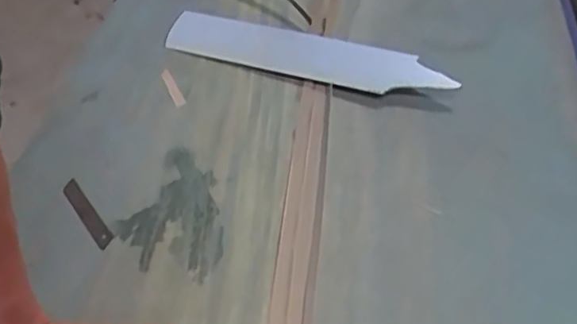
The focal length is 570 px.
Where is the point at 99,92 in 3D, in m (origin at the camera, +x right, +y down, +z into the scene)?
(-0.239, -0.088, 0.731)

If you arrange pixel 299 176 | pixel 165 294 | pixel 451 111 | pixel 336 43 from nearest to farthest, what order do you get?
pixel 165 294 → pixel 299 176 → pixel 451 111 → pixel 336 43

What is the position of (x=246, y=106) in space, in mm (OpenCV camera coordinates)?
(-53, -71, 723)

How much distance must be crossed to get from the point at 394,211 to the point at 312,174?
0.333ft

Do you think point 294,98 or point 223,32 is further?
point 223,32

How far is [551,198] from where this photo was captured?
0.65m

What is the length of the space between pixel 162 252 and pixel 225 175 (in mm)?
123

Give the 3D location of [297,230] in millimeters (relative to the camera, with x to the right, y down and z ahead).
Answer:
(9, 72, 599)

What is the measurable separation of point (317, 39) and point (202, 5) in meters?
0.20

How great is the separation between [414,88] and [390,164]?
11.9cm

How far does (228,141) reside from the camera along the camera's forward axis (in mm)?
689

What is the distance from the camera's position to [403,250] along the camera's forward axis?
1.967ft

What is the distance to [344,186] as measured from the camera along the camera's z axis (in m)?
0.65

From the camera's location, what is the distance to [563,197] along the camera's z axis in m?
0.64

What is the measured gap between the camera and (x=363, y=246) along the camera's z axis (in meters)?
0.60

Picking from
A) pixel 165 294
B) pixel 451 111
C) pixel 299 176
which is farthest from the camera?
pixel 451 111

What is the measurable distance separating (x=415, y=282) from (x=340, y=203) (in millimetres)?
119

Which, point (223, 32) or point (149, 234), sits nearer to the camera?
point (149, 234)

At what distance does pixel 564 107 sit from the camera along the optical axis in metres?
0.73

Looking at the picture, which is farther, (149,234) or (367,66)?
(367,66)

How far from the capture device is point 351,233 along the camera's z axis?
608 mm

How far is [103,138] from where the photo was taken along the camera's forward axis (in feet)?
2.28

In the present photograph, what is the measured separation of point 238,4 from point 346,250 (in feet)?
1.50
